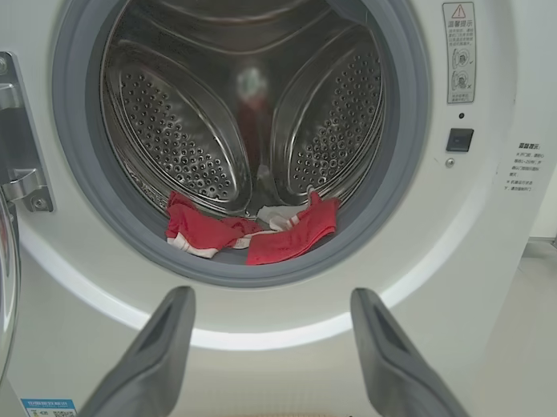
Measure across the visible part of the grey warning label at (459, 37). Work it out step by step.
Real size: about 7.7 cm
Edges: (457, 2), (464, 103)
Size in the image = sqrt((464 - 457)^2 + (103 - 2)^2) = 101 px
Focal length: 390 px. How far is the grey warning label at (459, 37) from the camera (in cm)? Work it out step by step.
Depth = focal length * real size / size in the image = 390 * 7.7 / 101 = 29.7 cm
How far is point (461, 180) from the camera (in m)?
0.365
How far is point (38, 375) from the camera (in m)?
0.461
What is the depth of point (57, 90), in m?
0.328
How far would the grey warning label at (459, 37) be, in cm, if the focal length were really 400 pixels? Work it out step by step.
Depth = focal length * real size / size in the image = 400 * 7.7 / 101 = 30.5 cm
